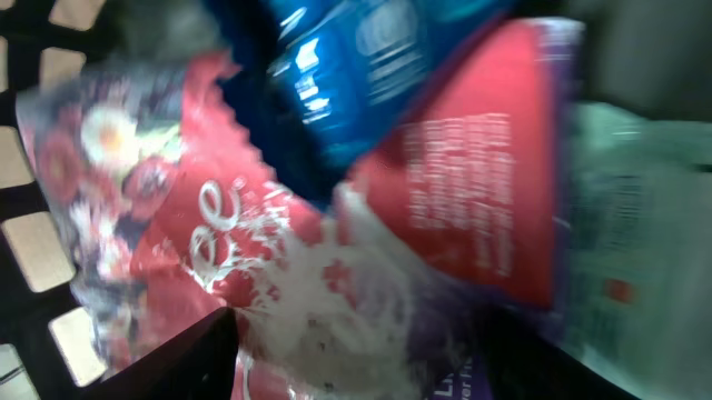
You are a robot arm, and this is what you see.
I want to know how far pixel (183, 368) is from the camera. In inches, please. 2.8
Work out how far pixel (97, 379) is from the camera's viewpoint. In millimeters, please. 123
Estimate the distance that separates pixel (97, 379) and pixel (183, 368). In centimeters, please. 8.0
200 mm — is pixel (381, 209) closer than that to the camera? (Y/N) Y.
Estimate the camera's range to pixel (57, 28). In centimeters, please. 12.1
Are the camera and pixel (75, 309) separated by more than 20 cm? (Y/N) N.
